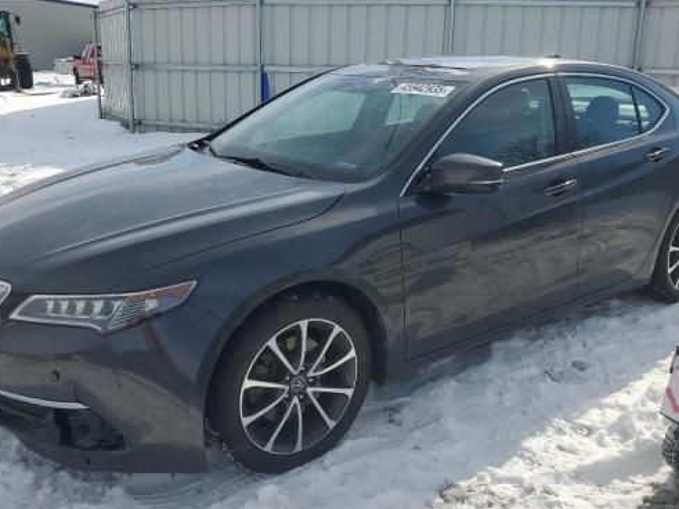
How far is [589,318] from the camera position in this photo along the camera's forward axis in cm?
423

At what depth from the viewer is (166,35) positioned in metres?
12.9

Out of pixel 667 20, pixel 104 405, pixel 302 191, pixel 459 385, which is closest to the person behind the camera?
pixel 104 405

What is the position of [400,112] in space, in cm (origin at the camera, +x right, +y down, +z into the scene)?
(30, -69, 331)

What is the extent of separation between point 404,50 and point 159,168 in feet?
29.7

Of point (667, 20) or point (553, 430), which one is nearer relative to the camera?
point (553, 430)

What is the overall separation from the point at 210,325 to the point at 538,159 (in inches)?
75.3

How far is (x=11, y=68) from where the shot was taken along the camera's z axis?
81.5 ft

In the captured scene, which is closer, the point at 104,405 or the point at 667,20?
the point at 104,405

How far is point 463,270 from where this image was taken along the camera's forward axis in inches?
122

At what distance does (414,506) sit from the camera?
258 cm

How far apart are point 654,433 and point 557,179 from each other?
1285 millimetres

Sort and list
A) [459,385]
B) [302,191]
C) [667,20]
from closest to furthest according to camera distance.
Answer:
[302,191] < [459,385] < [667,20]

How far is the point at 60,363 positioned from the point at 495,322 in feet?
6.44

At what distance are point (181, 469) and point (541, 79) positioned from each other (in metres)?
2.59

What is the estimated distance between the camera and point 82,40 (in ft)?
155

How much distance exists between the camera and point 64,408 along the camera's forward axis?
241cm

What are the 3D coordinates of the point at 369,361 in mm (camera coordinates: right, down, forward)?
(130, 453, 2911)

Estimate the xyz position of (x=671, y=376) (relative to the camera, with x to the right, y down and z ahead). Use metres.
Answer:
(1.20, 0.44, 2.44)

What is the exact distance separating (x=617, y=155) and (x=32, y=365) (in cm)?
307

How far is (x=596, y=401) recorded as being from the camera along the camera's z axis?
328cm

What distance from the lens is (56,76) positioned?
35.3 metres

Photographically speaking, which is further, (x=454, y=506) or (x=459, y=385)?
(x=459, y=385)
